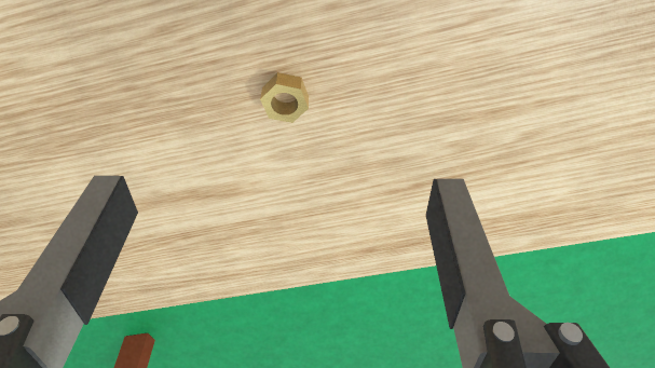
Measured from the camera, the nut is 27.6 cm away.
Pixel column 215, row 236 has a depth from the camera of 36.5 cm.
Centering the tool tip on pixel column 215, row 236 calls for a sideways translation of 7.9 cm left.
